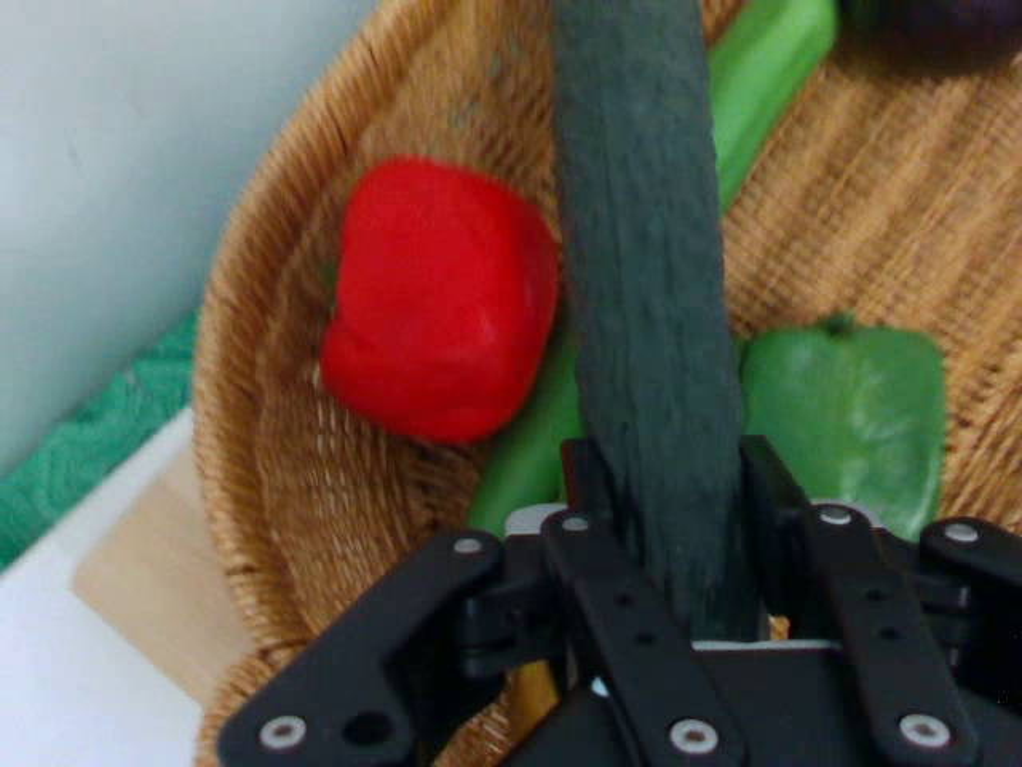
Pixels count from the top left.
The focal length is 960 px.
How far into the scene is the red pepper located at column 439, row 294, counting from the camera? (in cm)
26.3
Verify: width of the red pepper located at column 439, row 294 > 13 cm?
no
